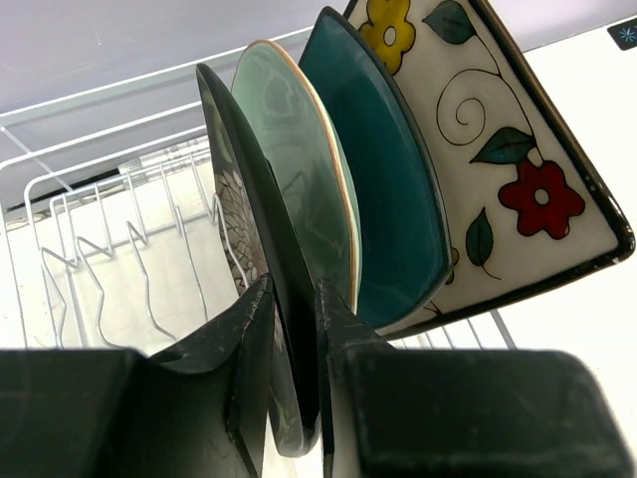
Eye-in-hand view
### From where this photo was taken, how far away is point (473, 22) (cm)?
That's 18.5 cm.

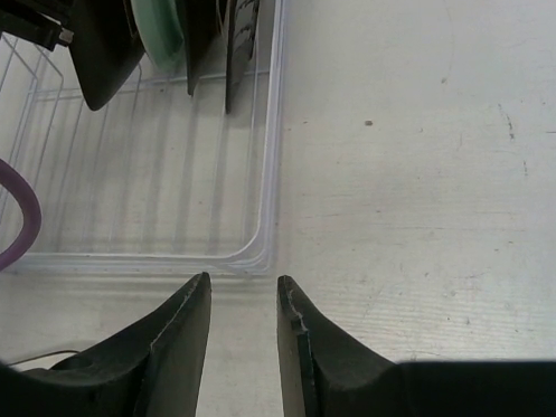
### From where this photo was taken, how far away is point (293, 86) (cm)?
That's 41.6 cm.

